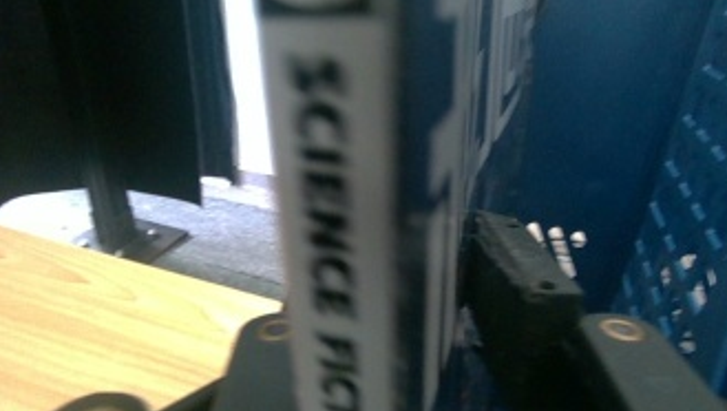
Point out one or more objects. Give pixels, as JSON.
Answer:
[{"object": "book", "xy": [341, 182]}]

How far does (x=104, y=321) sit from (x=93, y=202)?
1.238 metres

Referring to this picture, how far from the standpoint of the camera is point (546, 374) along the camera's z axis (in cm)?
7.3

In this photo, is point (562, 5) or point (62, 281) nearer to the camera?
point (562, 5)

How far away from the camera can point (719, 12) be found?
16.9cm

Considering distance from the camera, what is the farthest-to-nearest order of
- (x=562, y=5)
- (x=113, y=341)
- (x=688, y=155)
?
(x=113, y=341)
(x=562, y=5)
(x=688, y=155)

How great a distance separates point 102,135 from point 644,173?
4.803 feet

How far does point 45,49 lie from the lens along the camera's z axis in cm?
127.3

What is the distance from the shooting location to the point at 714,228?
133 mm

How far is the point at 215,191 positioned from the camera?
193.0 centimetres

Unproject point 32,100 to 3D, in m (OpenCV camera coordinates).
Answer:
(-0.873, -0.276, 1.296)

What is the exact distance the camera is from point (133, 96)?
4.407ft

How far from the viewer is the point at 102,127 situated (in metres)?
1.372

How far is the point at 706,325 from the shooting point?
0.118 m

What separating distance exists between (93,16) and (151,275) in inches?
44.43

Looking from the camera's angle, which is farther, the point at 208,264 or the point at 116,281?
the point at 208,264

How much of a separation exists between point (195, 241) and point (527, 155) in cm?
150.6

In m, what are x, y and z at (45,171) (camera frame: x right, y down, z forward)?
(-0.898, -0.096, 1.378)
